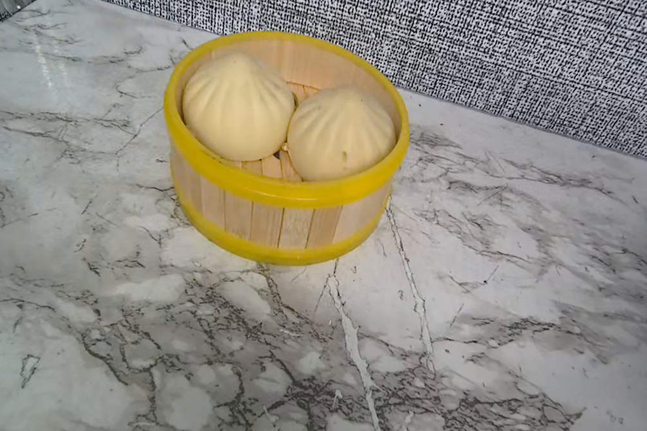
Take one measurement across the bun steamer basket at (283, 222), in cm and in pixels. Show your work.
Actual size ~ 17.2 cm
Opposite edges: (235, 253), (318, 39)
Size in pixels = sqrt((318 - 235)**2 + (253 - 39)**2) = 230 px
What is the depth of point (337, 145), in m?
0.272
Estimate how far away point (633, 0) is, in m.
0.389
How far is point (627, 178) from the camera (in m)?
0.408
